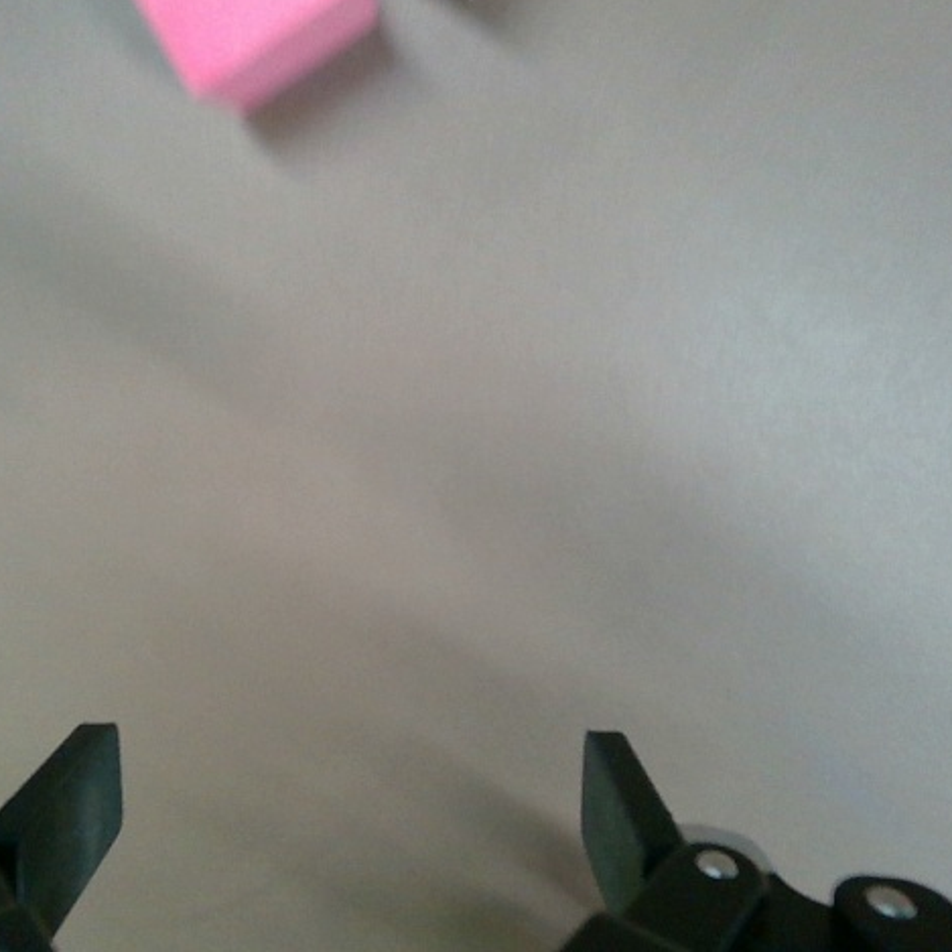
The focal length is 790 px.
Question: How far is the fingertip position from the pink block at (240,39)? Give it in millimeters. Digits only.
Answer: 199

